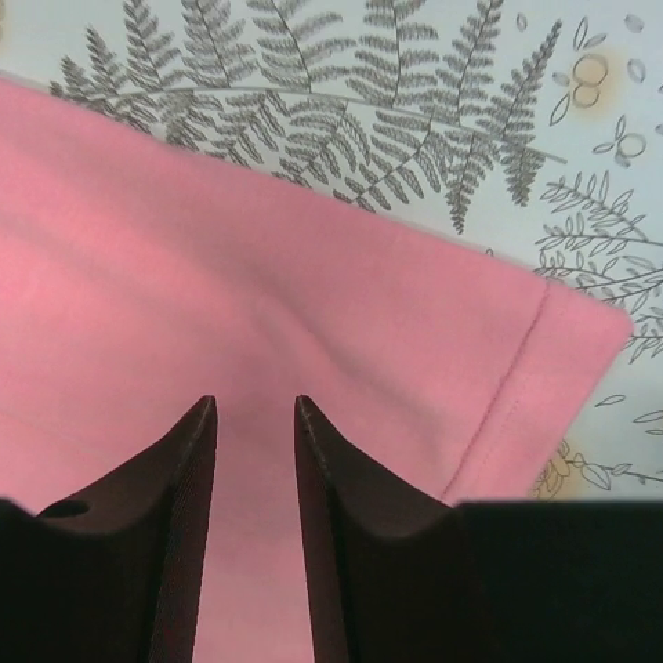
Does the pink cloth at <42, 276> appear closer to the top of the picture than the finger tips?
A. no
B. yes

B

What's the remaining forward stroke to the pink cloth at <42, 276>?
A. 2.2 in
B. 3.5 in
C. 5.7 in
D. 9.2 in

A

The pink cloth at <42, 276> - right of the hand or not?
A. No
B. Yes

A

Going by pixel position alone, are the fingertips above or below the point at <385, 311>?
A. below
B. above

A

